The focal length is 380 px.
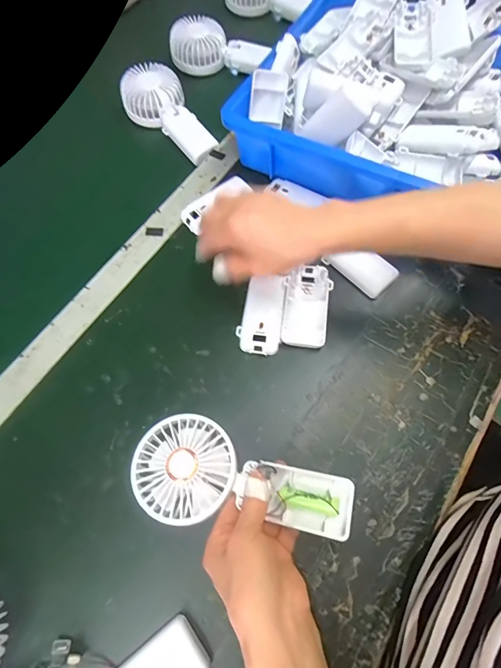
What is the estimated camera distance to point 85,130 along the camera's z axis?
24.59 inches

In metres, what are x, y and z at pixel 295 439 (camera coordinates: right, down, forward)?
(0.042, 0.099, 0.354)

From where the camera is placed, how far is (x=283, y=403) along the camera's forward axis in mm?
371

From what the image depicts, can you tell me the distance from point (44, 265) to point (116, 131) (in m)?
0.255

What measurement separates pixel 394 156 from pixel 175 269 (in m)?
0.284

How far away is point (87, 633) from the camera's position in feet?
1.023

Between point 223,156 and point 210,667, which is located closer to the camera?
point 210,667

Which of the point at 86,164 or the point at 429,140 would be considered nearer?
the point at 429,140

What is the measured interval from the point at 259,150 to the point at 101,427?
0.362m

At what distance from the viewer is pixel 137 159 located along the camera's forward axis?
0.641 m

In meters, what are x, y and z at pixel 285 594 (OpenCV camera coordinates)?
(0.024, 0.178, 0.257)

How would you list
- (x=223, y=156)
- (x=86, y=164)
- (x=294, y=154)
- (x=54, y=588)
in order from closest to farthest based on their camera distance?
(x=54, y=588) → (x=294, y=154) → (x=223, y=156) → (x=86, y=164)

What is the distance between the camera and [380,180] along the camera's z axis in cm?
39.1

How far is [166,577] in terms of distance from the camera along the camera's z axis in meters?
0.326

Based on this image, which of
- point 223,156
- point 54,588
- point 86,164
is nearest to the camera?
point 54,588

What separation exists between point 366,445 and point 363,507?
0.054 meters

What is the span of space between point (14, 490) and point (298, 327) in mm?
318

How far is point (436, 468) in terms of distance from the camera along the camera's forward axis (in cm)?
34.3

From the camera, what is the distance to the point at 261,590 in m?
0.246

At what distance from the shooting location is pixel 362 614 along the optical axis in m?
0.304

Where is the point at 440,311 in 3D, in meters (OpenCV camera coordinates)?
(0.206, -0.024, 0.407)

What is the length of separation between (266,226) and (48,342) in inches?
10.92

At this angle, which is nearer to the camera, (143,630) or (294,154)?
(143,630)
